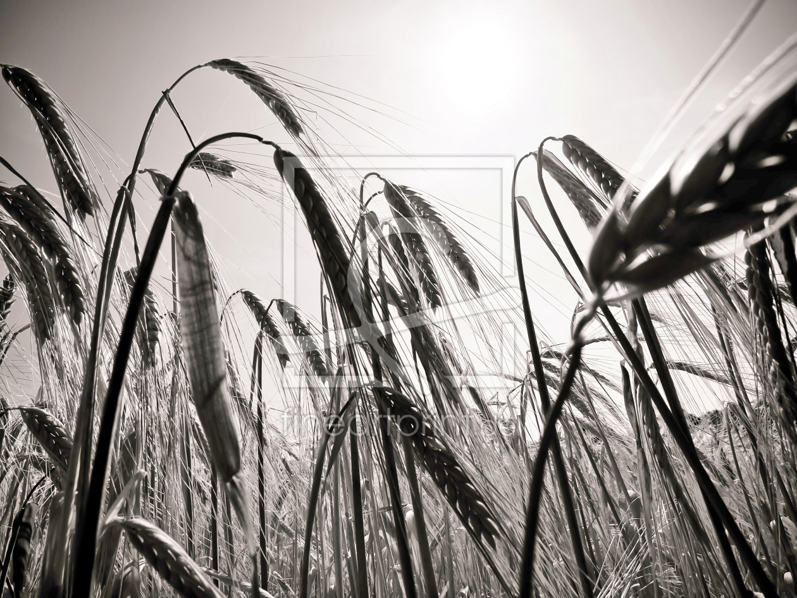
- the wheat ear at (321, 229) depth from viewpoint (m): 0.22
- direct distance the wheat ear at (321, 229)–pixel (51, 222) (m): 0.20
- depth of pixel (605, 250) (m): 0.14
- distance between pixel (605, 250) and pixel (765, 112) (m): 0.05
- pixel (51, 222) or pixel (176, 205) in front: pixel (176, 205)
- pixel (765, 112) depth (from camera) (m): 0.13
